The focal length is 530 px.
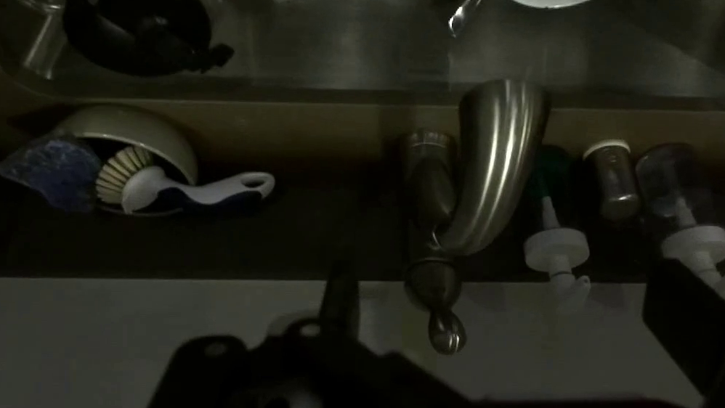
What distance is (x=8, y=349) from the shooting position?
53.4 cm

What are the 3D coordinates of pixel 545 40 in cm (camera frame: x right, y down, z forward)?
(18.8, -16.9, 54.3)

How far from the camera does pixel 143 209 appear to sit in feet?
1.843

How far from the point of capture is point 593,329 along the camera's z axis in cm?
53.1

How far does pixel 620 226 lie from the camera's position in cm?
55.2

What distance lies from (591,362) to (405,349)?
7.39 inches

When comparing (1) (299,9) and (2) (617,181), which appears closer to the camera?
(2) (617,181)

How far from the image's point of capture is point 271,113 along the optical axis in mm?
503

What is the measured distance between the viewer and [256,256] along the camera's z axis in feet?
1.867

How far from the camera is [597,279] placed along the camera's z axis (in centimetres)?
55.5

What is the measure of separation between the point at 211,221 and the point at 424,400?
1.721 feet

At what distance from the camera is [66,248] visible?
576 millimetres

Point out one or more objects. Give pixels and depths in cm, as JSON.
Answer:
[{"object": "brush", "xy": [144, 189], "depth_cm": 50.7}, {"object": "bowl", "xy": [134, 123], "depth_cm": 48.7}]

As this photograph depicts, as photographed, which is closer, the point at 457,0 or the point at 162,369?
the point at 162,369

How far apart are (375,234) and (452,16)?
0.244 m

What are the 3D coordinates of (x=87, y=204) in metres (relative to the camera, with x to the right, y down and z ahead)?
(-0.259, 0.001, 0.529)

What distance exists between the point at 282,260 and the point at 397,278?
12.1 centimetres

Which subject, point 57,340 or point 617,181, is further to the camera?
point 57,340
